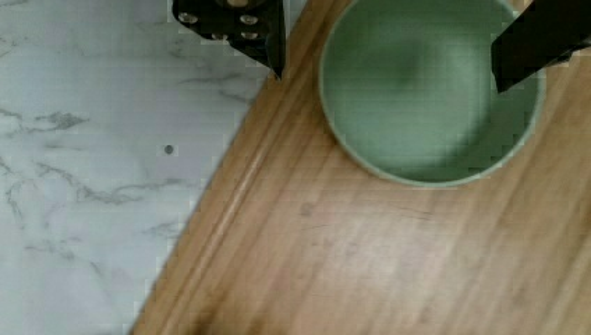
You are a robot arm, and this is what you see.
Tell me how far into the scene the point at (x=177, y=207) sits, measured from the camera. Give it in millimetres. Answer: 299 mm
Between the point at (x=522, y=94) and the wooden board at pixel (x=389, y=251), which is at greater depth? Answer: the wooden board at pixel (x=389, y=251)
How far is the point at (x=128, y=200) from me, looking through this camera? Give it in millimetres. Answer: 301 mm
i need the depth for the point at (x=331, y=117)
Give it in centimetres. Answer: 22 cm
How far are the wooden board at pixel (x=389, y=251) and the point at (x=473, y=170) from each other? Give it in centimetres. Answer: 8 cm
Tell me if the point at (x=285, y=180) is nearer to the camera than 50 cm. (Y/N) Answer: Y
